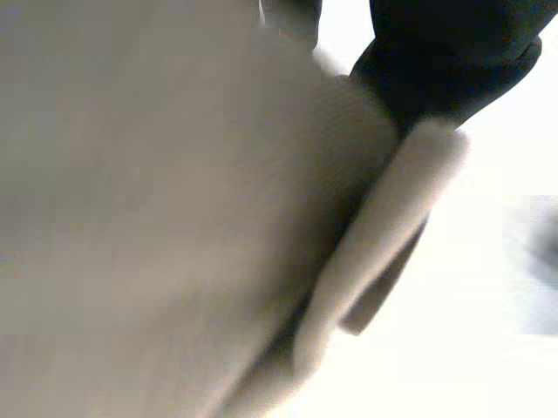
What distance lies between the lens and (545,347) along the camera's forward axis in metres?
0.695

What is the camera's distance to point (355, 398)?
2.347 feet

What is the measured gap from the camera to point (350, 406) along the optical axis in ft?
2.312

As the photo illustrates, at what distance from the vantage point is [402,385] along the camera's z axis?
30.37 inches

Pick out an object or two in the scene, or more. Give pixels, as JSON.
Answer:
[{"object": "tan shorts", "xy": [175, 200]}]
